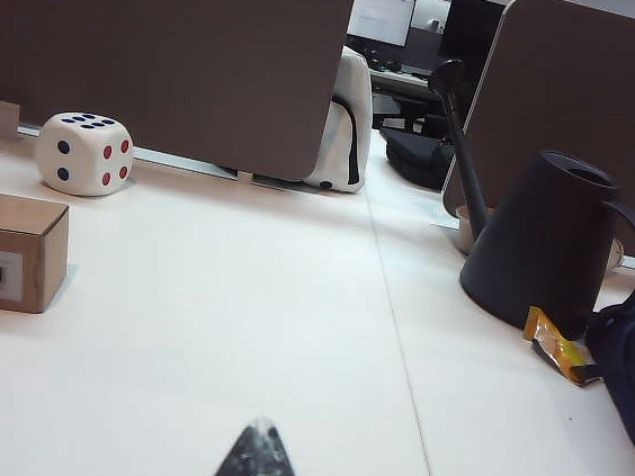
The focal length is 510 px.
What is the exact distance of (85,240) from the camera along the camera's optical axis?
51.1 cm

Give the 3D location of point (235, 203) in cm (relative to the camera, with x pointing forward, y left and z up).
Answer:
(69.6, 11.2, 4.8)

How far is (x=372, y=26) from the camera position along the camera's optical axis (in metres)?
3.84

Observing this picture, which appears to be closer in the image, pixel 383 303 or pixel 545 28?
pixel 383 303

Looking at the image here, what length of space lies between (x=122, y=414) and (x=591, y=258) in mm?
462

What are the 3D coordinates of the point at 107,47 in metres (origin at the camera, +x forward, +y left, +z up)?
(0.691, 0.286, 0.259)

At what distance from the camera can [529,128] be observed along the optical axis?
0.73m

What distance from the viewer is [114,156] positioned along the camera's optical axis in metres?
0.61

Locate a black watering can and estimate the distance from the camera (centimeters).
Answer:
(544,243), 53.3 centimeters

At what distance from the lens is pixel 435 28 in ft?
13.55

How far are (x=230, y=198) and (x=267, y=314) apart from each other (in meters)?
0.29

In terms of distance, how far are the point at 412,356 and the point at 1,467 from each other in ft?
1.03

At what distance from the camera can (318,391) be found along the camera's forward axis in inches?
15.12

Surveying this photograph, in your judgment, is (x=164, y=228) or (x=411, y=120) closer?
(x=164, y=228)

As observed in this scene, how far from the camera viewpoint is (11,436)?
0.29 meters

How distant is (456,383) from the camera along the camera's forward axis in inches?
17.16

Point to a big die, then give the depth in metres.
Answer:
(83, 152), 0.576 metres

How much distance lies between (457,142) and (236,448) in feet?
1.69

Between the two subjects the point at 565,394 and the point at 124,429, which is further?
the point at 565,394
